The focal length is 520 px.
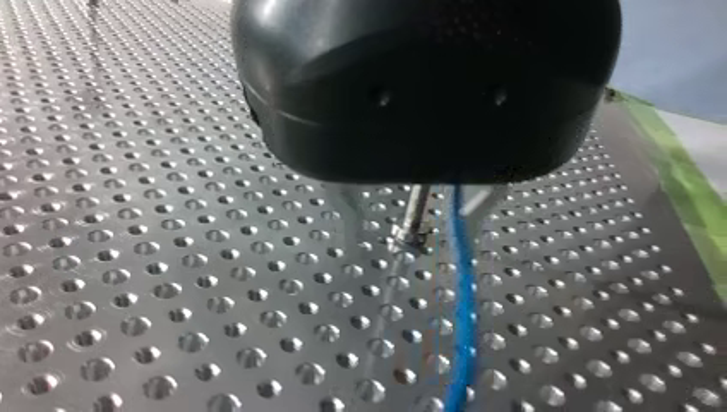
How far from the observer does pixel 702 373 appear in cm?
20.3

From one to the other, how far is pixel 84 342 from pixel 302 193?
0.135 m

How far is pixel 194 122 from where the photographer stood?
1.062 feet

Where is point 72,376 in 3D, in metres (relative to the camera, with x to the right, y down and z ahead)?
(-0.086, 0.045, 0.152)

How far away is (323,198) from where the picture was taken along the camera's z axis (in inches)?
10.61

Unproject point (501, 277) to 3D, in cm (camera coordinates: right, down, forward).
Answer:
(6.0, 2.5, 23.5)

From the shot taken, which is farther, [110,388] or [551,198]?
[551,198]

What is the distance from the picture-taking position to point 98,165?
257mm

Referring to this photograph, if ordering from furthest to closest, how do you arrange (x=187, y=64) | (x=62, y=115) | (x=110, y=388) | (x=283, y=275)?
(x=187, y=64) → (x=62, y=115) → (x=283, y=275) → (x=110, y=388)

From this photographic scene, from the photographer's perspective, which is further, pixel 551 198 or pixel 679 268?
pixel 551 198

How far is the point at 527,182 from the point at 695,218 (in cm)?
10.8

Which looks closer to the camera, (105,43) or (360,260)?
(360,260)

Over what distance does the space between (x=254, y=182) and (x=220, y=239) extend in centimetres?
5.3

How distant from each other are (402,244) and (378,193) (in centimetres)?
5.0

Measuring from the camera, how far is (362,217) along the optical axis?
0.851ft

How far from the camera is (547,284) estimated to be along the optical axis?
0.779 feet

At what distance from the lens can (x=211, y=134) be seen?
31.3 centimetres

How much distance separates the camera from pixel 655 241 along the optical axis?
0.962ft

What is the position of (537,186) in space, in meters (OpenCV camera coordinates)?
(0.107, -0.023, 0.332)

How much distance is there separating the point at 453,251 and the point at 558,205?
10.5cm

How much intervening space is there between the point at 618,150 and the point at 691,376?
0.266 meters

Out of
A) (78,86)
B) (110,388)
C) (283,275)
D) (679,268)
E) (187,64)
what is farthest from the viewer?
(187,64)

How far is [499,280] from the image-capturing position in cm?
23.3
